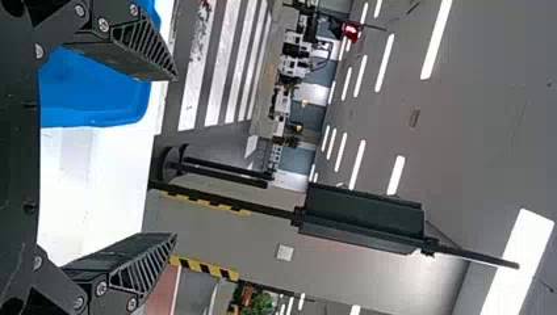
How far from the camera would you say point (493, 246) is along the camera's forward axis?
6.910 feet

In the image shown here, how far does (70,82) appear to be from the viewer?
269 mm

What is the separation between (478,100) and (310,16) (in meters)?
5.856

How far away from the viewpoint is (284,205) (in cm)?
240.1

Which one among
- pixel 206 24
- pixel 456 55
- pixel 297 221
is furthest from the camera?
pixel 456 55

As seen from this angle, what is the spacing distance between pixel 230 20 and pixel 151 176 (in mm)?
1988

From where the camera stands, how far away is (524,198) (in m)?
1.928

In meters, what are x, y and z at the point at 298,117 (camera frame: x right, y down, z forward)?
(0.706, -1.382, 10.205)

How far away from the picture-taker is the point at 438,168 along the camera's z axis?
3092 millimetres

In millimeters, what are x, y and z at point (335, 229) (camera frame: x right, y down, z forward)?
(310, 402, 1560)

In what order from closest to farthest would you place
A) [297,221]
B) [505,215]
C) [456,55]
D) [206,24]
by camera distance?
[297,221] < [505,215] < [206,24] < [456,55]

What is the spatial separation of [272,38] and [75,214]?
6.471 meters

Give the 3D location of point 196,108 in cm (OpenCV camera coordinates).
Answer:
(-78.6, -45.5, 270.3)

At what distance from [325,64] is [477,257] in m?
9.037

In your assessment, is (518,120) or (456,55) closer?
(518,120)

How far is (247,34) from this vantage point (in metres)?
4.053

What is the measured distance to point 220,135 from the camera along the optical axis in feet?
12.437

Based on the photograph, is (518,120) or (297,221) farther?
(518,120)

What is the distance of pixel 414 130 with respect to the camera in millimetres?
3883

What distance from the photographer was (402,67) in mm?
4870

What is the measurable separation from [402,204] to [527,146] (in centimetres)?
115.2

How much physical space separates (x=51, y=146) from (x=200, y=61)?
240.2 cm

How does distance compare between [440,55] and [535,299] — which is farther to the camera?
[440,55]
